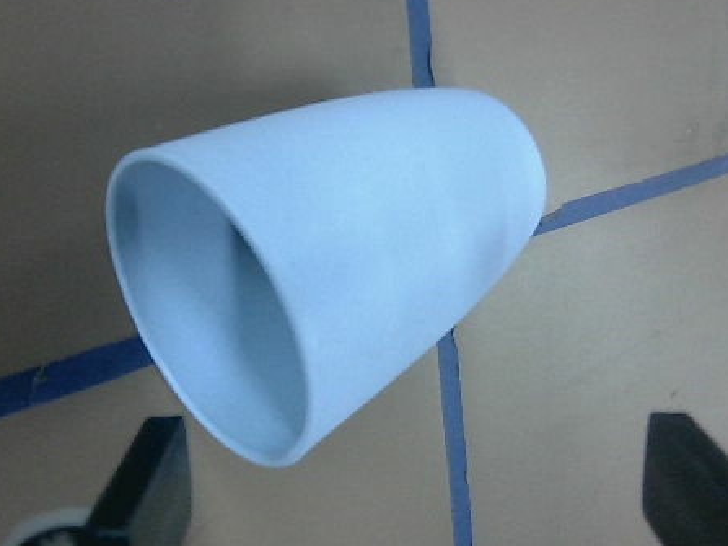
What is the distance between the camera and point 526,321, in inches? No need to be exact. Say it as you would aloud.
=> Twelve inches.
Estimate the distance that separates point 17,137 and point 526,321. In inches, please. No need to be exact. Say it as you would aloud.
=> Eight inches.
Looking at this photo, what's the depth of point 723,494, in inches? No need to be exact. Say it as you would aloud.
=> Four inches.
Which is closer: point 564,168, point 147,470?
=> Point 147,470.
